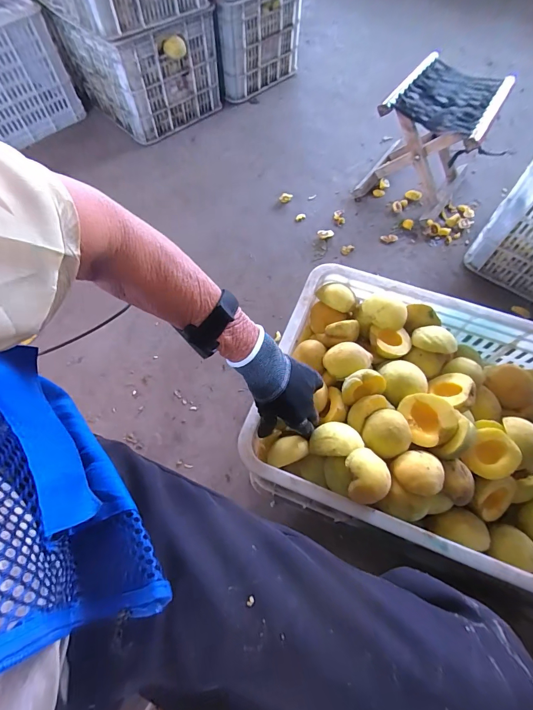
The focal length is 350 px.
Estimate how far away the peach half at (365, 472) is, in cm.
40.4
